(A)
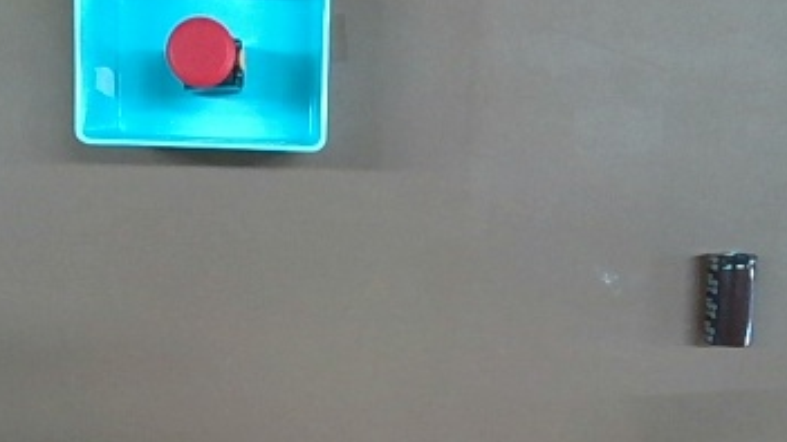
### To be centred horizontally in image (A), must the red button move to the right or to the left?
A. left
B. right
B. right

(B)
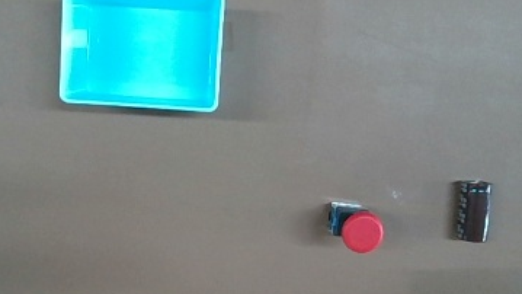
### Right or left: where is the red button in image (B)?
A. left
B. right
B. right

